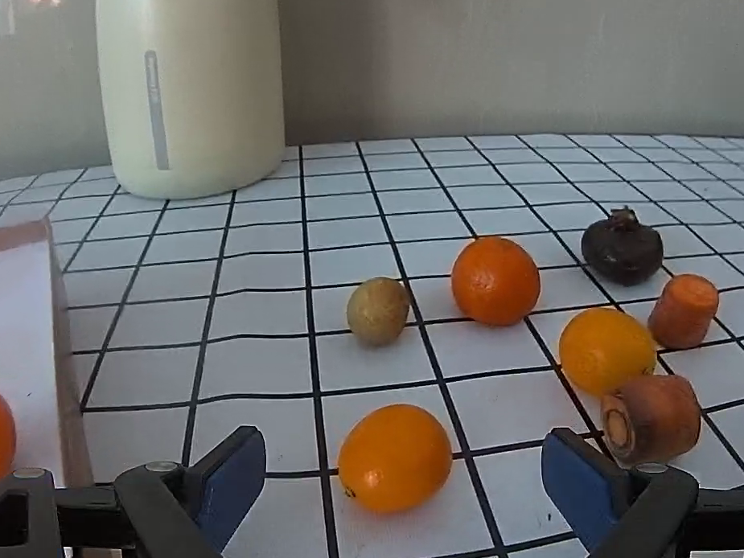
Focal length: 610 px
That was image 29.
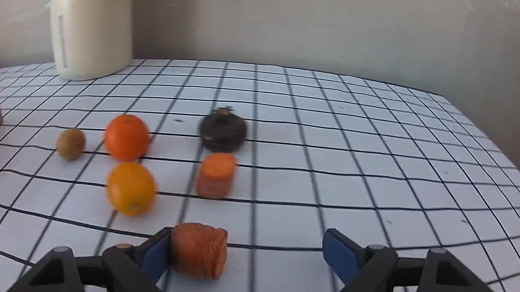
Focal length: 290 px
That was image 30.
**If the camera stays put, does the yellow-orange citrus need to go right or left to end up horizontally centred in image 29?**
left

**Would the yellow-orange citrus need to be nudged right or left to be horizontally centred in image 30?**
right

